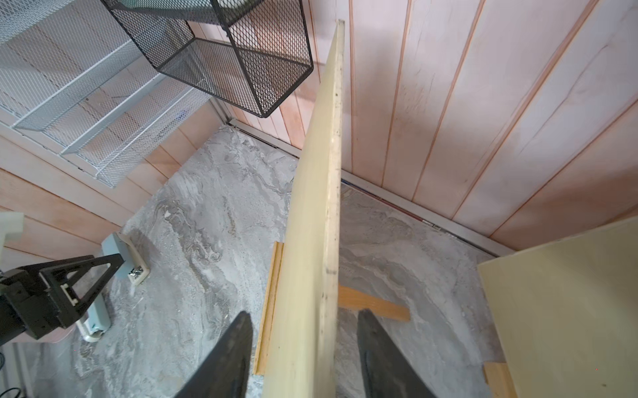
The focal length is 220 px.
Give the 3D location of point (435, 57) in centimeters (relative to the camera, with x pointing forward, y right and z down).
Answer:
(26.3, 15.2, -15.4)

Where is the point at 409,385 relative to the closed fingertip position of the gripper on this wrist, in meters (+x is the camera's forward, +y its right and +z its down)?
(-0.037, 0.026, -0.005)

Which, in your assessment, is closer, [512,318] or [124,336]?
[512,318]

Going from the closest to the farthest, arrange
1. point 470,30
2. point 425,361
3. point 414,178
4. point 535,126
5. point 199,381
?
point 199,381 → point 470,30 → point 535,126 → point 425,361 → point 414,178

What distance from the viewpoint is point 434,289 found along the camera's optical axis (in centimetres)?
37.3

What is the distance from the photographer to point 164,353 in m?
0.428

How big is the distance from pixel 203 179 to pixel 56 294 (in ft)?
1.371

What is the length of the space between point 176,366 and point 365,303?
37.8cm

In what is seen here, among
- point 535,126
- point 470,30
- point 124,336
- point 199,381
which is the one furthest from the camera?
point 124,336

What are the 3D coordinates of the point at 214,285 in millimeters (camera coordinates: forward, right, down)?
(475, -198, 177)

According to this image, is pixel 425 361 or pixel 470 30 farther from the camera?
pixel 425 361

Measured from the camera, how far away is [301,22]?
1.067 ft

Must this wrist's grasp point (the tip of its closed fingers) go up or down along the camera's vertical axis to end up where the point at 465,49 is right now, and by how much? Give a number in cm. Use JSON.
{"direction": "up", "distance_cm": 19.9}

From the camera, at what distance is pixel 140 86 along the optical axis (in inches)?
20.37

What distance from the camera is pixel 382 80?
12.90 inches

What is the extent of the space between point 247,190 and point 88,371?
46.3 centimetres

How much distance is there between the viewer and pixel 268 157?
2.044 ft

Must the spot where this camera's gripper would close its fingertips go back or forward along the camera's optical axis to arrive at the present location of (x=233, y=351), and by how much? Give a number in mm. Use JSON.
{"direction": "back", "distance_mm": 23}

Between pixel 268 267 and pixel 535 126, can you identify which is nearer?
pixel 535 126

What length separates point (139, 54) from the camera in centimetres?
49.0

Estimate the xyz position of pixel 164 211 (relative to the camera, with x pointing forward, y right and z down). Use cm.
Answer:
(61.4, -39.1, 3.9)

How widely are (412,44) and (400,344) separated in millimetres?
397

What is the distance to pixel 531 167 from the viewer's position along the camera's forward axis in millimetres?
281

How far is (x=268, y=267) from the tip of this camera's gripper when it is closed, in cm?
39.1

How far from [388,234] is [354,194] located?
10.9 centimetres

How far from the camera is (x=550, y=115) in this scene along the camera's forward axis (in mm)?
234

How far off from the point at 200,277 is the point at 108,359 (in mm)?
220
